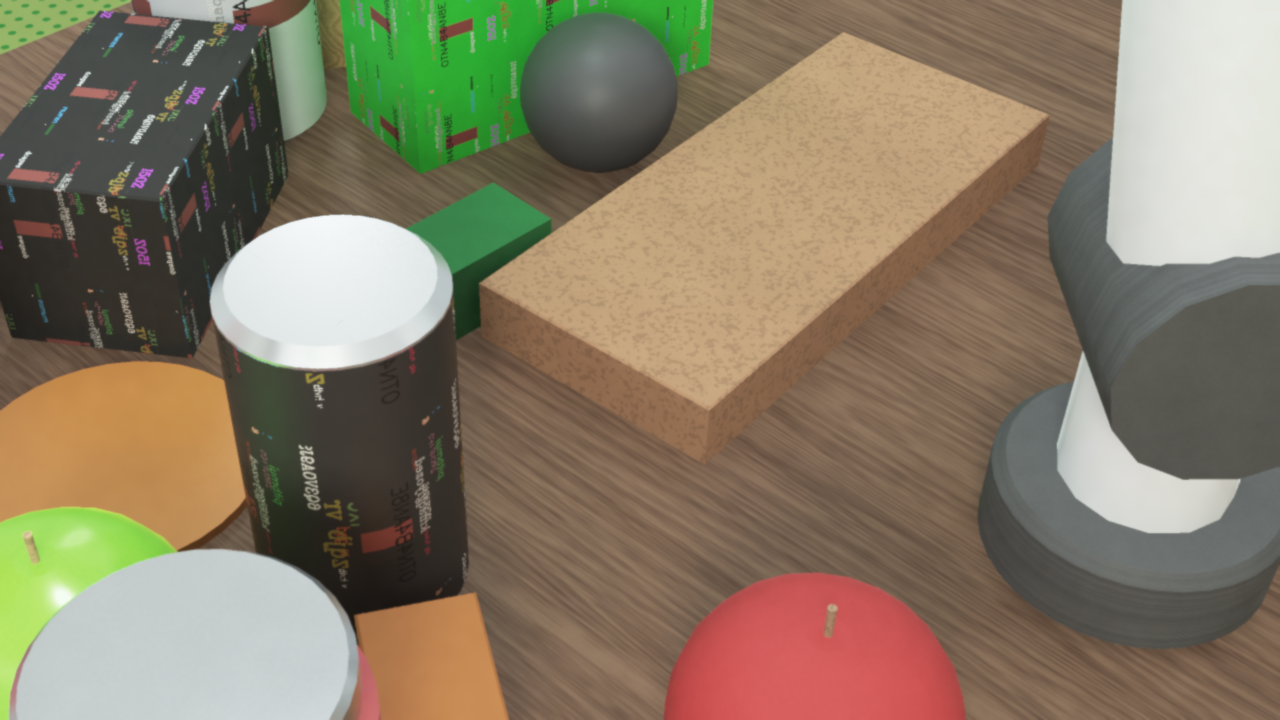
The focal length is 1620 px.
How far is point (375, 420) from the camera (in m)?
0.440
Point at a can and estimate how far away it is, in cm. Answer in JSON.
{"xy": [348, 407], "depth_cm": 43.4}
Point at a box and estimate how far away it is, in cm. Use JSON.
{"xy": [761, 241], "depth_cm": 62.2}
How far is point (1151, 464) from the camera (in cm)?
46.5
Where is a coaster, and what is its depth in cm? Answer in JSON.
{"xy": [126, 449], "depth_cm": 56.0}
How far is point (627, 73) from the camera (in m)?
0.656
